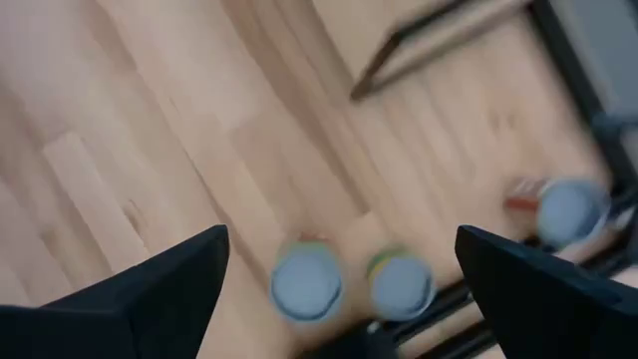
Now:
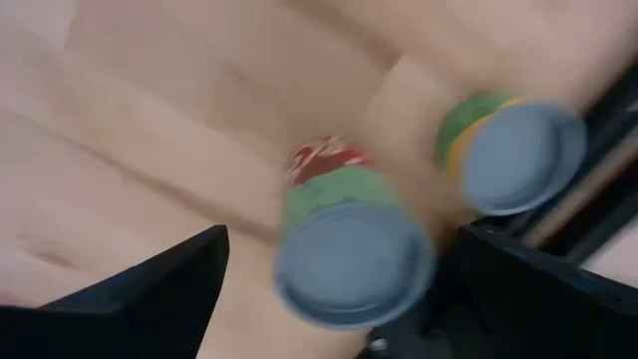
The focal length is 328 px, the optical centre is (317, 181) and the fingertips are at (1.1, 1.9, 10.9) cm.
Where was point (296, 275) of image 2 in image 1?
[278, 285]
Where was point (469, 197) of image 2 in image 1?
[374, 298]
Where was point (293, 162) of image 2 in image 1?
[295, 235]
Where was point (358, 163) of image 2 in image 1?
[327, 243]
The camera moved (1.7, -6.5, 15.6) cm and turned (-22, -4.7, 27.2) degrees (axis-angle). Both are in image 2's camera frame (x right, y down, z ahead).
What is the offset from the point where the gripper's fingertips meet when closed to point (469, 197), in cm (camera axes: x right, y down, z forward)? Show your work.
Same point in image 1: (374, 298)
Lens distortion: small
With the camera's turn undone = (374, 298) rotated by (22, 4.7, -27.2) degrees = (416, 129)
Disparity in y = 129 - 197 = -68 px
Pixels from centre = 129 - 181 = -52 px
Depth = (focal length * move down - pixels from centre * move ahead) / disparity = (328 * (-6.5) - (-52) * 15.6) / (-68) = (-2132 - (-811.2)) / (-68) = -1320.8 / (-68) = 19.4 cm
Right of the camera = (x - centre x) * depth / focal length = (469 - 317) * 19.4 / 328 = 9.0 cm
Down from the camera = (y - centre y) * depth / focal length = (197 - 181) * 19.4 / 328 = 0.9 cm
From the fingertips = (right, down, depth) - fingertips = (9.0, 0.9, 19.4) - (1.1, 1.9, 10.9) = (7.9, -1.0, 8.5) cm
Between the fingers? no
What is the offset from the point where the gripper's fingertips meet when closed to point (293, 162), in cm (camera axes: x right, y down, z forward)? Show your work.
Same point in image 1: (295, 235)
Lens distortion: small
With the camera's turn undone = (295, 235) rotated by (22, 4.7, -27.2) degrees = (319, 110)
Disparity in y = 110 - 162 = -52 px
Pixels from centre = 110 - 181 = -71 px
Depth = (focal length * move down - pixels from centre * move ahead) / disparity = (328 * (-6.5) - (-71) * 15.6) / (-52) = (-2132 - (-1107.6)) / (-52) = -1024.4 / (-52) = 19.7 cm
Right of the camera = (x - centre x) * depth / focal length = (293 - 317) * 19.7 / 328 = -1.4 cm
Down from the camera = (y - centre y) * depth / focal length = (162 - 181) * 19.7 / 328 = -1.1 cm
From the fingertips = (right, down, depth) - fingertips = (-1.4, -1.1, 19.7) - (1.1, 1.9, 10.9) = (-2.5, -3.0, 8.8) cm
Between the fingers? no
